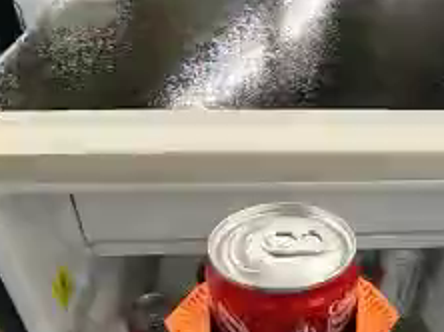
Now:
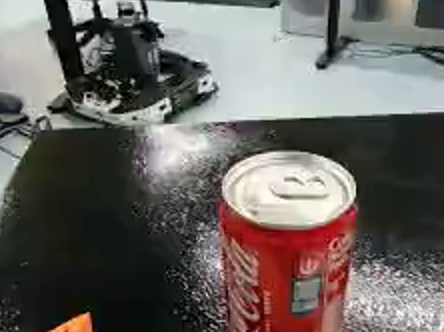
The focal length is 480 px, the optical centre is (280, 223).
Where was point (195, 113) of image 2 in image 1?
hidden
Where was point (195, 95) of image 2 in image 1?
hidden
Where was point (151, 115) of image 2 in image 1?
hidden
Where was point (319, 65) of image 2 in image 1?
hidden
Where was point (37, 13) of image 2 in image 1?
out of view
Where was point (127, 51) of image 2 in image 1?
out of view
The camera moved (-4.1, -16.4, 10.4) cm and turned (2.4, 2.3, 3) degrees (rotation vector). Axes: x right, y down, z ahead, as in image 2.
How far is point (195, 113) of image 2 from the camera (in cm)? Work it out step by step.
In image 1: hidden, so can't triangulate
Depth ≈ 233.1 cm
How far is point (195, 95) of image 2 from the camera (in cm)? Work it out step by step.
In image 1: hidden, so can't triangulate
Depth ≈ 234.7 cm
